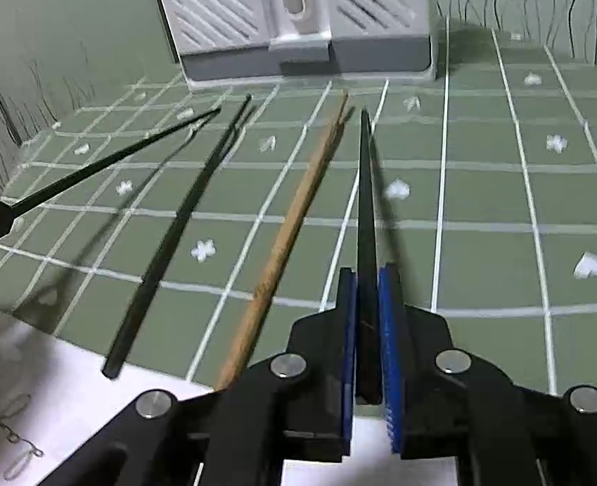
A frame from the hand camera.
sensor-to-point at (240,251) distance = 22.5 cm
the point at (495,372) depth from viewpoint = 7.6 cm
the point at (474,91) compared to the point at (273,205), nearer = The point at (273,205)
the point at (505,408) distance from viewpoint = 6.7 cm
depth of the point at (79,8) = 70.1 cm
est. distance the point at (505,408) to the point at (79,8) = 93.7 cm
camera depth of the point at (74,55) = 73.5 cm
d(the point at (240,251), the point at (273,205)) = 3.6 cm
